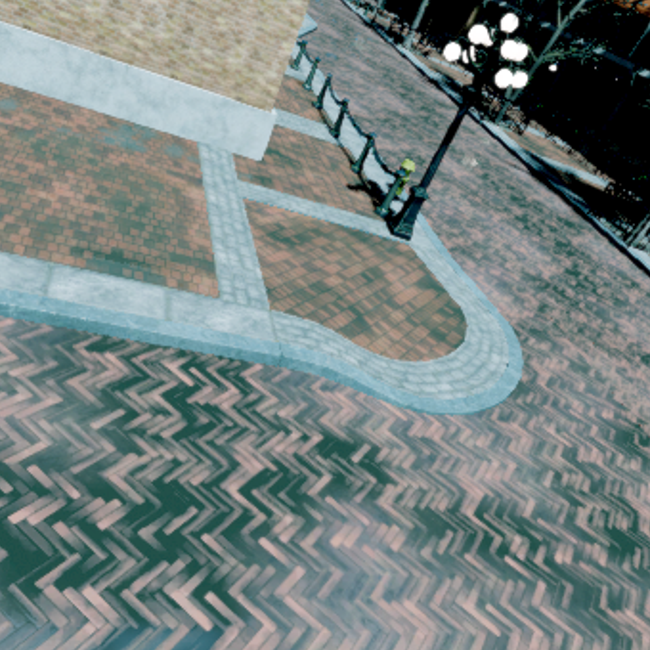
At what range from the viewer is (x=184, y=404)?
5.74 m

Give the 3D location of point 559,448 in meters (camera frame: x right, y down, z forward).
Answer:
(2.93, 1.58, 7.83)

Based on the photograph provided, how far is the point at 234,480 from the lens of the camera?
5.23 m

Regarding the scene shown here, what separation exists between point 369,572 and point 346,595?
1.14 feet

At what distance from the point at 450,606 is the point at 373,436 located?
193 cm

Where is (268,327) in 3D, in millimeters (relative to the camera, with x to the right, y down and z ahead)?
(-674, 50, 7116)

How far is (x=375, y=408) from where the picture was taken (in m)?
6.94

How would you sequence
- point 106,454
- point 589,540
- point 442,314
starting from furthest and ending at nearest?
point 442,314 → point 589,540 → point 106,454

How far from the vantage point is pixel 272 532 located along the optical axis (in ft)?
16.2

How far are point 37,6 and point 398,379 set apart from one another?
7.89 metres

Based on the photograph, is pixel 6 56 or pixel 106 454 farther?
pixel 6 56

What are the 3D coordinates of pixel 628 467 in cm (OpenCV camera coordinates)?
(392, 188, 813)

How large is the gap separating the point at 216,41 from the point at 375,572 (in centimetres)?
881

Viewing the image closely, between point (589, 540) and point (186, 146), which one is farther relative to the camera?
point (186, 146)

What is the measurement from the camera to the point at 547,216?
17223 millimetres

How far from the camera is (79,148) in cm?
899

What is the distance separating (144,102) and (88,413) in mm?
7061

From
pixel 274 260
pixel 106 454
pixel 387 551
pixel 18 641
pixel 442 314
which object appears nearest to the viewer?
pixel 18 641

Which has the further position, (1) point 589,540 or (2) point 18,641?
(1) point 589,540

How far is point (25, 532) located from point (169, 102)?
8.37m

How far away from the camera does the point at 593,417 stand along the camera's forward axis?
887 cm

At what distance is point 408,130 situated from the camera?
1905cm

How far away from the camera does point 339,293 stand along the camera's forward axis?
8.55m
